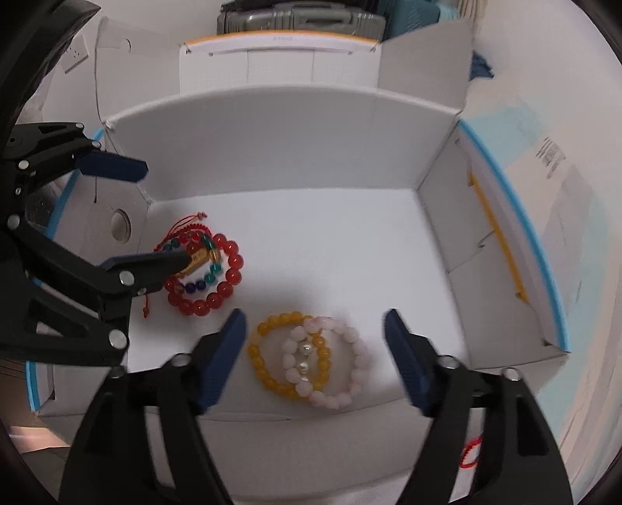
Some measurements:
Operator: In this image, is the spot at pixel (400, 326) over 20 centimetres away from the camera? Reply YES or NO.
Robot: NO.
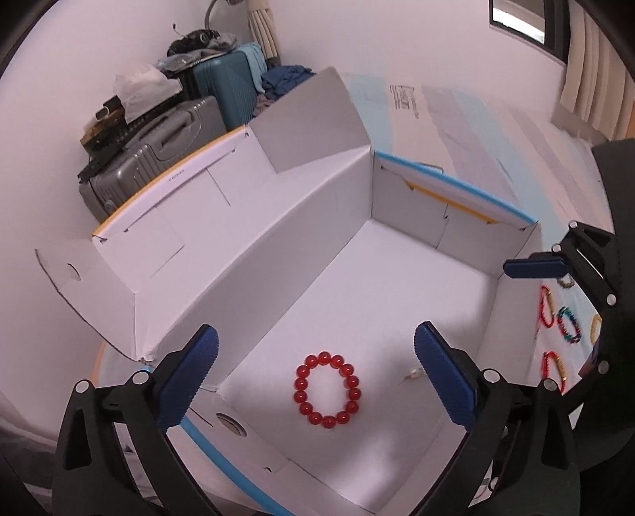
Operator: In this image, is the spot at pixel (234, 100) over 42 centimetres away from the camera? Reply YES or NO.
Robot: YES.
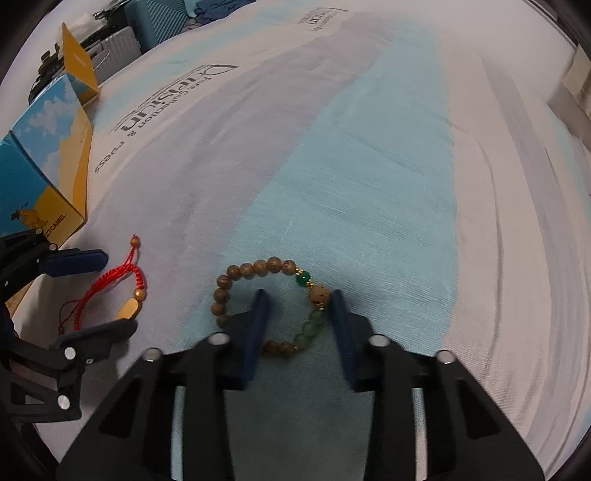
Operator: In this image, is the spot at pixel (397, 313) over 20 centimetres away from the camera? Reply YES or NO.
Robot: NO.
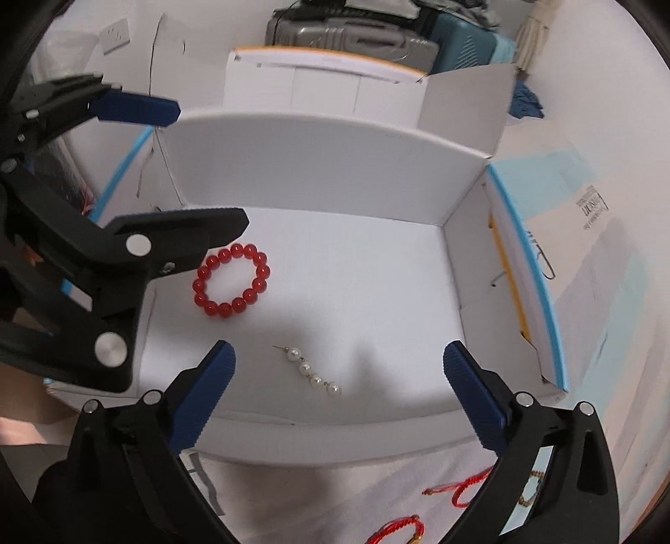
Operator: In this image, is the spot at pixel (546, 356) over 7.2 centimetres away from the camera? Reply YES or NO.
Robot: YES.
